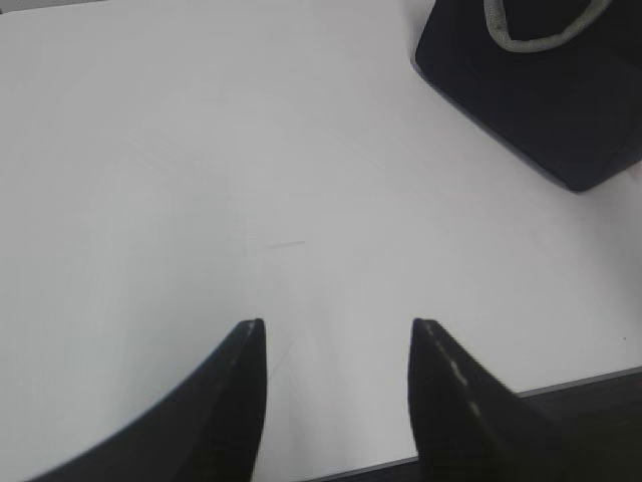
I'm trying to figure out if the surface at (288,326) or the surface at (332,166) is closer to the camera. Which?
the surface at (288,326)
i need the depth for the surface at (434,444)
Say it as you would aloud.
four inches
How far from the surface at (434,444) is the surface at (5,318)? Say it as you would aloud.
sixteen inches
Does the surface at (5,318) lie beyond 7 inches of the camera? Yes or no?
yes
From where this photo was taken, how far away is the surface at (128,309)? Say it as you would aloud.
sixteen inches
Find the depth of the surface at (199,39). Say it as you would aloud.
twenty-five inches
